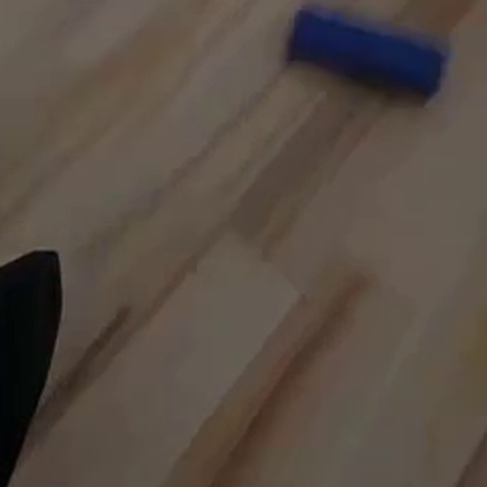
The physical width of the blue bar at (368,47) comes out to 2.7 cm.
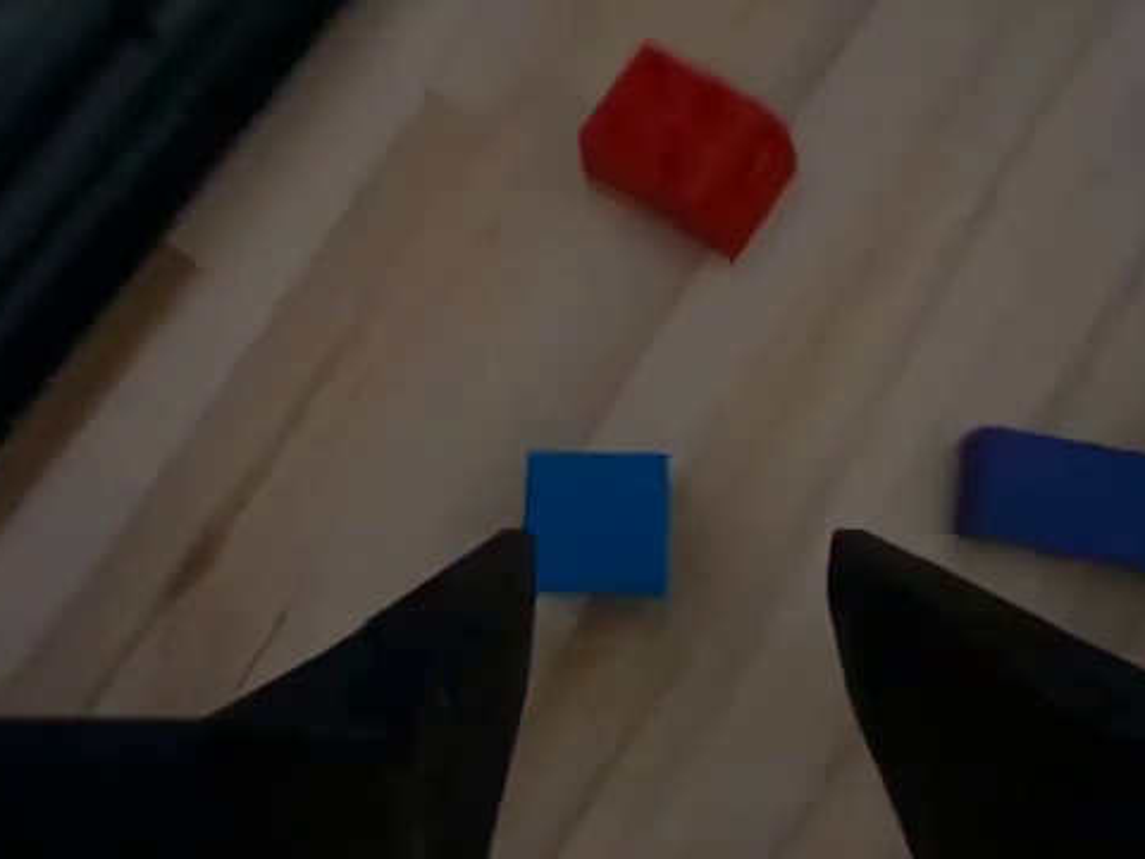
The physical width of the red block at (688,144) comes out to 4.8 cm.
